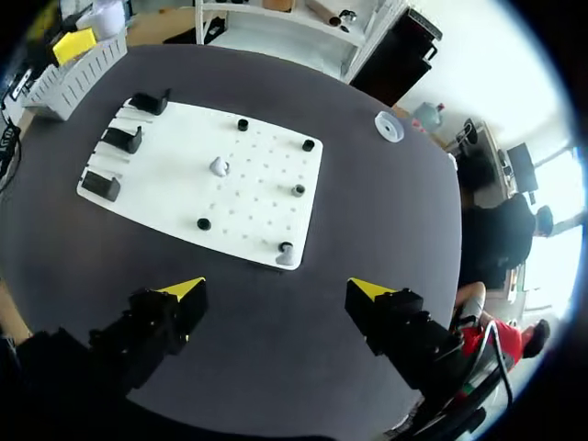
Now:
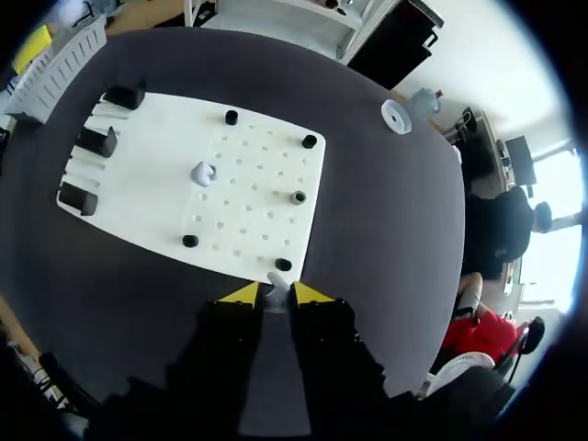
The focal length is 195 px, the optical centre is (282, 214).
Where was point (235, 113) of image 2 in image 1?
[246, 121]
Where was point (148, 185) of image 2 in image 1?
[169, 177]
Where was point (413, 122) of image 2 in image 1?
[406, 131]
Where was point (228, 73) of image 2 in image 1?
[239, 88]
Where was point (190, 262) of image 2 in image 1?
[202, 244]
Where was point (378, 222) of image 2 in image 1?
[373, 217]
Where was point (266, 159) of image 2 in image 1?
[271, 159]
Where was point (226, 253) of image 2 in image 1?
[235, 236]
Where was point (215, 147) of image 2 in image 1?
[228, 148]
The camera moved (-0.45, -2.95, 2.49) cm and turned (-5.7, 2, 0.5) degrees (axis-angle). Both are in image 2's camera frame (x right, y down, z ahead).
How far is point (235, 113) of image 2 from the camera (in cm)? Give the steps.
Same point in image 1: (246, 121)
Lens distortion: too large to triangulate
Depth by eye ≈ 16.2 cm
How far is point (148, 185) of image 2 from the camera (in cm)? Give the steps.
Same point in image 1: (169, 177)
Lens distortion: too large to triangulate
Depth by eye ≈ 14.5 cm
